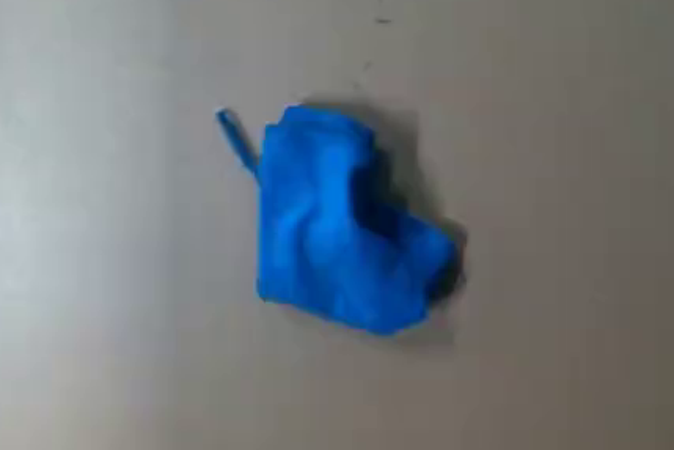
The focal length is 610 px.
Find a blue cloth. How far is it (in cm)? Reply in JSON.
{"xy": [340, 238], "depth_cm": 38.2}
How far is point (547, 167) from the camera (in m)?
0.41
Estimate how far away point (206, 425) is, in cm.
48.8
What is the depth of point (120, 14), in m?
0.39
